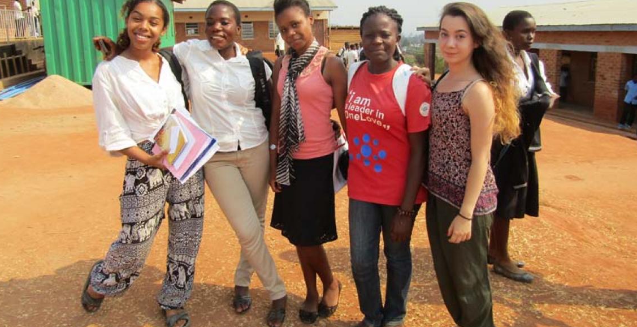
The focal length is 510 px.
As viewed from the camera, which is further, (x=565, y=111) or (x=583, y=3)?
(x=583, y=3)

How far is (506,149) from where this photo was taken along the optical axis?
361 centimetres

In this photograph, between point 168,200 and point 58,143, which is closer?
point 168,200

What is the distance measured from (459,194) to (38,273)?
339 cm

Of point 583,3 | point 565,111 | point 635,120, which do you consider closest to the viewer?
point 635,120

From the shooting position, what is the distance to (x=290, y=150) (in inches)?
118

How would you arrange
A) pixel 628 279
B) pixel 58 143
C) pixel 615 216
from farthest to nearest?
pixel 58 143 > pixel 615 216 > pixel 628 279

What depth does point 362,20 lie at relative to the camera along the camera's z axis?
2781 millimetres

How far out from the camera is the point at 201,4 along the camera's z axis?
32.7m

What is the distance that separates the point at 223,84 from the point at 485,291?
6.15ft

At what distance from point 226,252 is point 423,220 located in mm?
2078

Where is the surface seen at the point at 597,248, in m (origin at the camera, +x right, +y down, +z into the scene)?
(2.52, 0.77, 4.58)

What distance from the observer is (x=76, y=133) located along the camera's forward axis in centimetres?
989

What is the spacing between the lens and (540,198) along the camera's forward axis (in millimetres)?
6120

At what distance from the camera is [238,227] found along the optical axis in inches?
125

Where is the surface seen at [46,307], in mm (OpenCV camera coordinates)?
(-1882, 996, 3554)

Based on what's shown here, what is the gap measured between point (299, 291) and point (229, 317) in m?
0.59

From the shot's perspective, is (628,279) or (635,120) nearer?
(628,279)

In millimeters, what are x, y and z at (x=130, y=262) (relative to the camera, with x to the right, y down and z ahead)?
(-1158, 607, 3154)

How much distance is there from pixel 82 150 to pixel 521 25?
7.38 meters

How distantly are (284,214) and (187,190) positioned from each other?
61 centimetres

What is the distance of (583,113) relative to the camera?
15831 mm

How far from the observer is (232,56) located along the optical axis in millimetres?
3136
